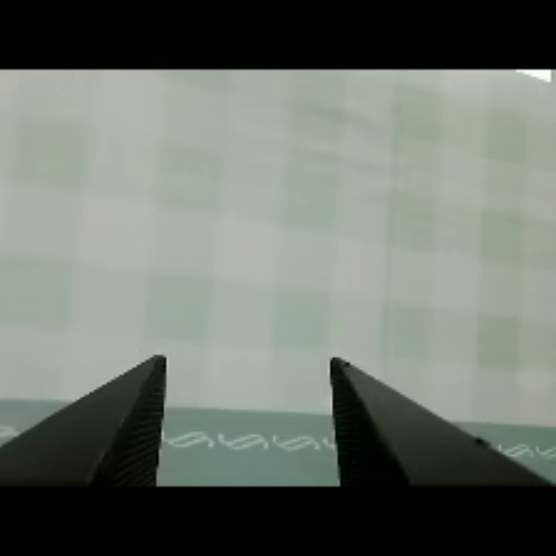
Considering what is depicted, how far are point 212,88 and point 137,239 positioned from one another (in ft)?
0.34

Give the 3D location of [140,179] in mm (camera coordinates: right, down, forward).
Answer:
(-68, -62, 340)

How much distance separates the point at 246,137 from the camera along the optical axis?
365 mm

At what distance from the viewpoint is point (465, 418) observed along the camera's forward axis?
1.342 feet

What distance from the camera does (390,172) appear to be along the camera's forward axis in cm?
40.0

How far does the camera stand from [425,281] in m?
0.41

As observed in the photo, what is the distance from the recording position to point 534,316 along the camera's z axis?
1.431 feet

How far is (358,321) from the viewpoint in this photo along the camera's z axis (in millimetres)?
385

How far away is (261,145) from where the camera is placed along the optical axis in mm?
368

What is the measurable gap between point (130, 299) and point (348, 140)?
17.6 centimetres

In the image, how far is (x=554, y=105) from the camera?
45.8cm

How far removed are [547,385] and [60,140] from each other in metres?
0.37

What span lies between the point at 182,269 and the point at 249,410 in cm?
9.3

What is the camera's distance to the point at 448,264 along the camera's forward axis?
1.352 ft

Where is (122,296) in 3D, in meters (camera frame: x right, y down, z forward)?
(-0.076, 0.005, 0.333)

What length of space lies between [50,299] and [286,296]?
137 millimetres

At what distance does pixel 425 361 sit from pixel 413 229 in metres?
0.09

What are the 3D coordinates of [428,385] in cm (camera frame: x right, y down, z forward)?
(11.3, 6.6, 40.0)
